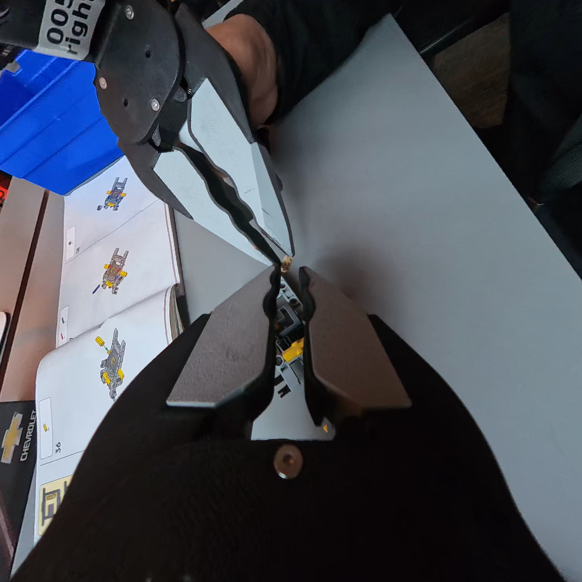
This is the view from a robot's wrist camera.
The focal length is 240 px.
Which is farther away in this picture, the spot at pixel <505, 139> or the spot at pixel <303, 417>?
The spot at pixel <505, 139>.

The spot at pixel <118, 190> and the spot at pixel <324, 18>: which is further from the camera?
The spot at pixel <118, 190>.

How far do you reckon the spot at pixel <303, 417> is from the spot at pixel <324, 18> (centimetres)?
33cm.

